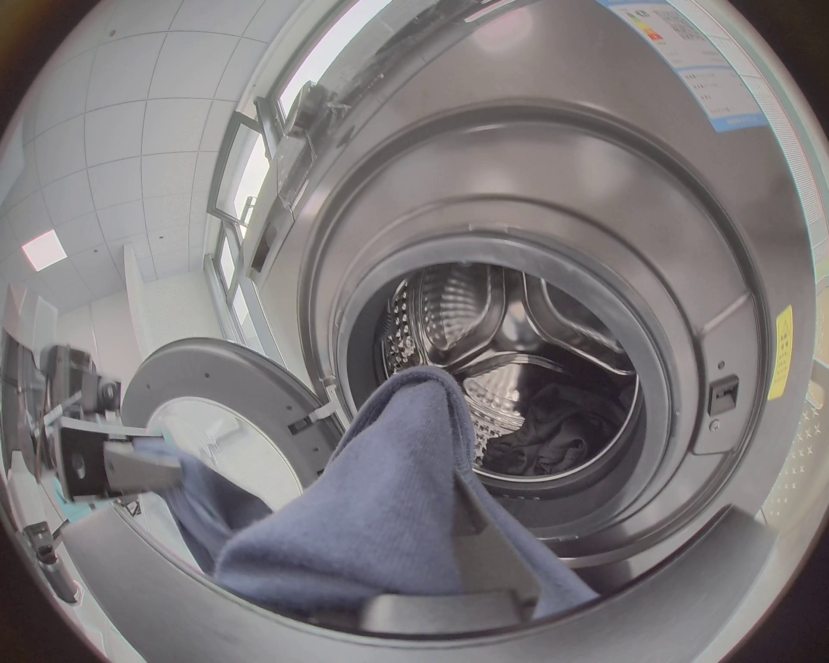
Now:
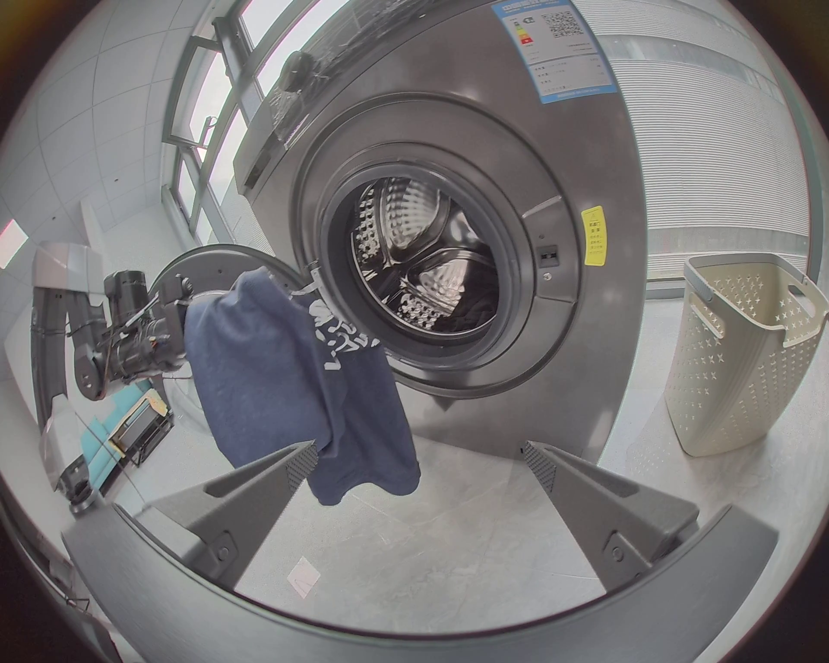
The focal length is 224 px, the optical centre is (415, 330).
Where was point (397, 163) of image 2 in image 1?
[469, 235]
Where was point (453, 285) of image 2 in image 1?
[509, 393]
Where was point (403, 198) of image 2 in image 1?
[444, 288]
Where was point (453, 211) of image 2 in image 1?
[507, 304]
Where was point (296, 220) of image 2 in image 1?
[307, 319]
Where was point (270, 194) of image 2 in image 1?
[278, 280]
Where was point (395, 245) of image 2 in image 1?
[435, 346]
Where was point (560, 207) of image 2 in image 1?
[747, 310]
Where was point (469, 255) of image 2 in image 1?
[530, 359]
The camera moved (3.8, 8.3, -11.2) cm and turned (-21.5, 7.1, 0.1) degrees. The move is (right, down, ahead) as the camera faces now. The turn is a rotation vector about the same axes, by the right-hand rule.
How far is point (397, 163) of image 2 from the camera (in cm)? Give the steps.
In image 1: (469, 235)
Lens distortion: too large to triangulate
Depth by eye ≈ 21.3 cm
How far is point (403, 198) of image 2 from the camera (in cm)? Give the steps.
In image 1: (444, 288)
Lens distortion: too large to triangulate
Depth by eye ≈ 52.7 cm
